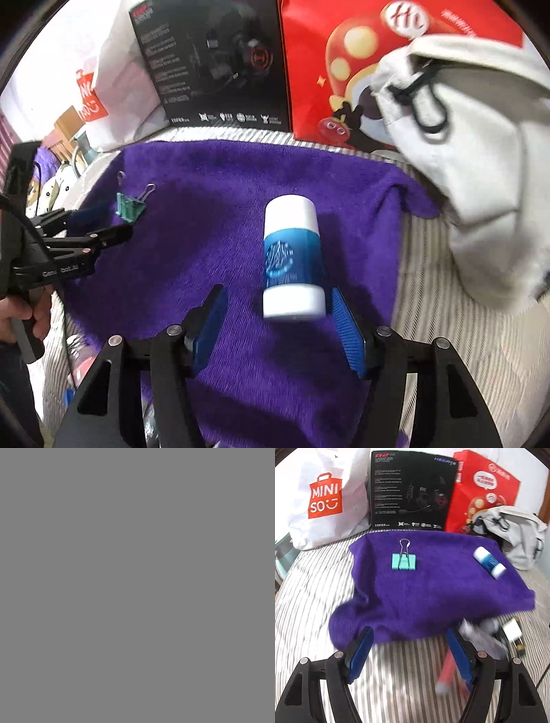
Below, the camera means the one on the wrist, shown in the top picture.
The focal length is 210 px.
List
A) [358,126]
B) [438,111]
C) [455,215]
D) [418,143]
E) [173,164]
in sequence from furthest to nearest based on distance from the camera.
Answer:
[173,164] > [358,126] > [455,215] > [418,143] > [438,111]

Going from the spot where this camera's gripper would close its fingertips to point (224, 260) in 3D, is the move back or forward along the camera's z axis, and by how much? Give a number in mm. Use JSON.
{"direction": "forward", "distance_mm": 26}

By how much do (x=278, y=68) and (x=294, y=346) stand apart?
0.244 m

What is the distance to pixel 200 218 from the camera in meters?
0.178

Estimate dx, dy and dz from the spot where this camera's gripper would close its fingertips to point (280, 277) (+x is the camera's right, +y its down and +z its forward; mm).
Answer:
(-1, -14, -19)

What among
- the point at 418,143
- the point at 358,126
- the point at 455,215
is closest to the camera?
the point at 418,143

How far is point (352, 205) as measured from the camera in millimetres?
159

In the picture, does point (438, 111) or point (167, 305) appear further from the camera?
point (167, 305)

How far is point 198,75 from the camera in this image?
0.638 ft

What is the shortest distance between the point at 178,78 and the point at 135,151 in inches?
4.49

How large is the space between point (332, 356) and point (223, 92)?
28.6cm

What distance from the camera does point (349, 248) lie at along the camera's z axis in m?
0.148

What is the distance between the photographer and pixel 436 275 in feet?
0.438

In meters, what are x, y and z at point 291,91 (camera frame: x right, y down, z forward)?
(0.012, -0.147, 0.182)

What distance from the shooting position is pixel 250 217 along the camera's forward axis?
0.172 meters

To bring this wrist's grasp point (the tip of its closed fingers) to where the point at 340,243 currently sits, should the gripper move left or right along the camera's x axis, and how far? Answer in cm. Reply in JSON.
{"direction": "right", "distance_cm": 4.4}

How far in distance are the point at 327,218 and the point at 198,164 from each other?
0.139 meters

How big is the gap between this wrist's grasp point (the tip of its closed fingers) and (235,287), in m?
0.035

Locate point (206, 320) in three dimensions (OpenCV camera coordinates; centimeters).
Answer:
(-3.1, 3.7, 8.1)

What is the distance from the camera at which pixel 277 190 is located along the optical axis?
7.09 inches

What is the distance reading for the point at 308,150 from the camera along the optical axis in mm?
160

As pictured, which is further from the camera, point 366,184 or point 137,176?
point 137,176

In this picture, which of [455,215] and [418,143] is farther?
[455,215]

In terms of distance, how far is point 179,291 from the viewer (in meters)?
0.146

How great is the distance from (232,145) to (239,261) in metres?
0.104

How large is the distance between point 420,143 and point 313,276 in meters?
0.099

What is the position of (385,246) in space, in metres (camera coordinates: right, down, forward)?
(0.067, 0.008, 0.122)
